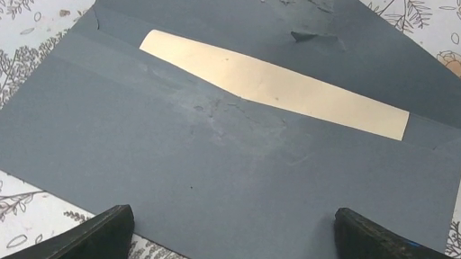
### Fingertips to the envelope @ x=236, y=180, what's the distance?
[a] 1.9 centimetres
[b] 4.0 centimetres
a

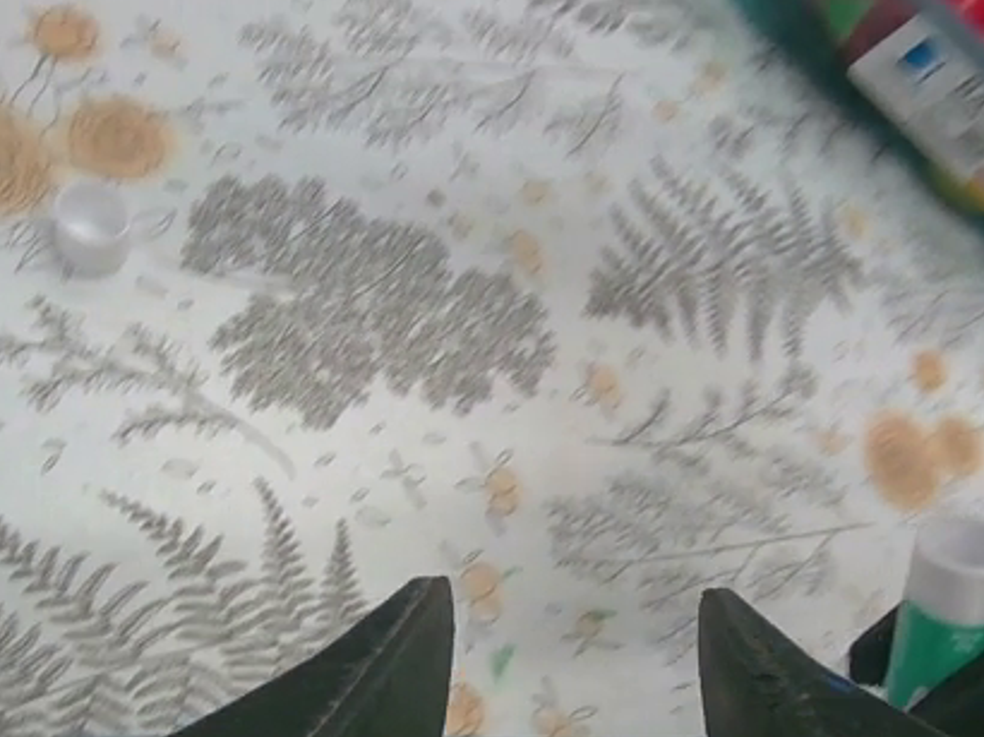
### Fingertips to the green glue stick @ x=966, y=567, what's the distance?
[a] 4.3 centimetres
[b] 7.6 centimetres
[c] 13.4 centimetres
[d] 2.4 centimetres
b

